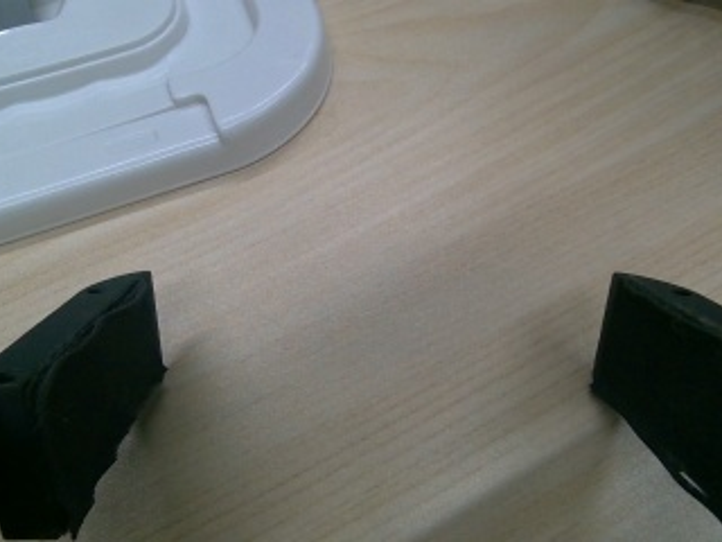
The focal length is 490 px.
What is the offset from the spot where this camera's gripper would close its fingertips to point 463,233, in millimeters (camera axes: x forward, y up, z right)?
(3, 15, 20)

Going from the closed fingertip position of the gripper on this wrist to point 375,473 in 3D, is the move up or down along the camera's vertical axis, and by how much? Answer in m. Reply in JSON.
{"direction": "down", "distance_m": 0.031}

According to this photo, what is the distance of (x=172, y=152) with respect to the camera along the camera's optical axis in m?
0.11

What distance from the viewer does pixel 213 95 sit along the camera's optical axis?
0.12m

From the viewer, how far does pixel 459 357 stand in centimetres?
10.3

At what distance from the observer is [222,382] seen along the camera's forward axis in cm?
9.8

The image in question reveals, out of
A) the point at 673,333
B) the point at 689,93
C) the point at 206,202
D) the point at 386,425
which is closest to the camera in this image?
the point at 673,333

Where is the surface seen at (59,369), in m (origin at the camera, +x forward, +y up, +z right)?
(0.060, -0.013, -0.039)

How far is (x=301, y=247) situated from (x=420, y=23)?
0.09 m

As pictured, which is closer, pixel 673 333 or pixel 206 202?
pixel 673 333

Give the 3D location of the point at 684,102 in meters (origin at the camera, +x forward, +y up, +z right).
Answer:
(0.139, 0.046, 0.089)

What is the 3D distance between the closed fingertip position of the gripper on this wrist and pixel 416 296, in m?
0.009

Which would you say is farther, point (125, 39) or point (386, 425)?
point (125, 39)

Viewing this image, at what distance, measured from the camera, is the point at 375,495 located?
90mm

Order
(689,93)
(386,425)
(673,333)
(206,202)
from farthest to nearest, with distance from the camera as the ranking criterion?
(689,93), (206,202), (386,425), (673,333)

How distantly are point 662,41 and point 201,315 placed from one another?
6.04 inches

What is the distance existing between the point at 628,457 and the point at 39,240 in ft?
0.44

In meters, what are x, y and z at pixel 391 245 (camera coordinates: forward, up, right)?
(0.114, 0.006, 0.007)

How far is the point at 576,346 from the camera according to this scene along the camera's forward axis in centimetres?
10.5

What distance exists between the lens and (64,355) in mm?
62

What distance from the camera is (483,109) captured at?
13.4cm

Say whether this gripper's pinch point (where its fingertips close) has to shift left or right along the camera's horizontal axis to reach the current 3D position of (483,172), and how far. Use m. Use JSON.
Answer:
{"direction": "right", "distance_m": 0.027}

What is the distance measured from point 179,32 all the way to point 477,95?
3.32 inches

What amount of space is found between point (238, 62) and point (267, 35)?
0.039 feet

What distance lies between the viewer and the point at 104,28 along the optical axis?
0.13 m

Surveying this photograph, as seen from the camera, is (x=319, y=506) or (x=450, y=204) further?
(x=450, y=204)

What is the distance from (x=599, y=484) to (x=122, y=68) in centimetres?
14.6
